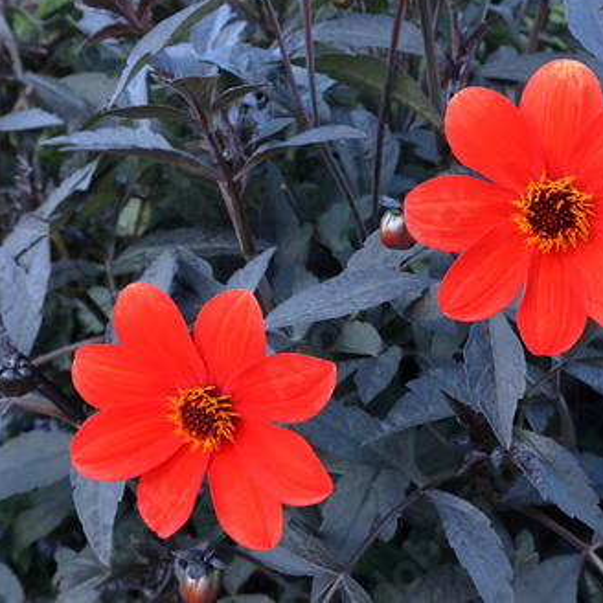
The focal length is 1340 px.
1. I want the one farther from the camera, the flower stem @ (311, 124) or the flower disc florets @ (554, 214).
the flower stem
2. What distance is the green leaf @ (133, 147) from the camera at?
~420 millimetres
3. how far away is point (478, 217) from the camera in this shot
~389 millimetres
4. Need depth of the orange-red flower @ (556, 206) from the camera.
~390 millimetres
